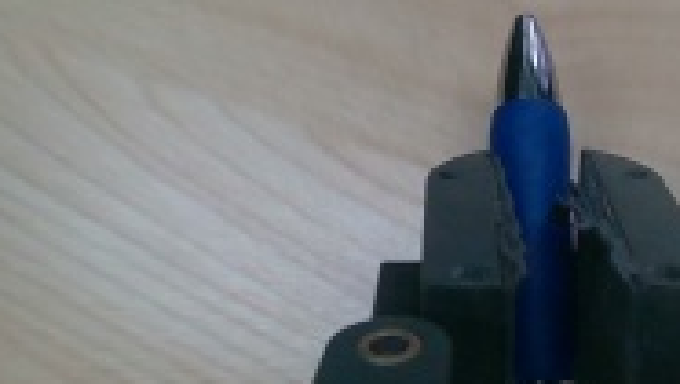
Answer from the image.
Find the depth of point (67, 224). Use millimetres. approx. 144 mm
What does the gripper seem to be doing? It seems to be grasping a pen, or about to grasp or release it.
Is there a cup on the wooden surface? No, there isn't.
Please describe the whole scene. A dark gripper has its two jaws on either side of a blue pen with a shiny silver tip. Behind them is a pale surface with wood grain, and the rest of it is empty. The picture is somewhat blurry.
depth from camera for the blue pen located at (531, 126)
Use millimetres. approx. 103 mm
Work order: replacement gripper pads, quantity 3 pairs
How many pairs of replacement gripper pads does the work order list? The work order lists 3 pairs of replacement gripper pads.
